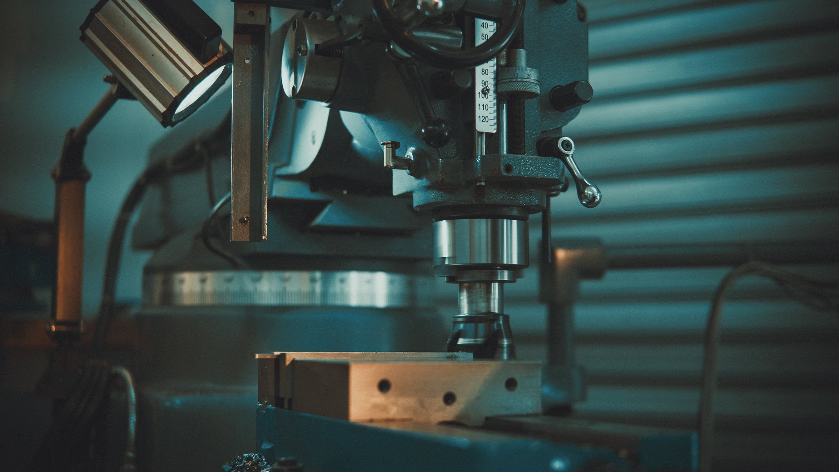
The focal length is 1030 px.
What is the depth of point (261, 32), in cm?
92.5
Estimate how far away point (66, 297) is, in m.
1.301
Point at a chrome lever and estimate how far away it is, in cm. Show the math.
Pixel: (579, 180)
Edge pixels: (559, 138), (594, 206)
Size in the image = √((594 - 559)² + (206 - 138)²) = 76 px
Real size ≈ 6.7 cm
Depth = focal length · real size / size in the image = 1030 · 6.7 / 76 = 90.8 cm
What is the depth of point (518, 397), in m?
0.780
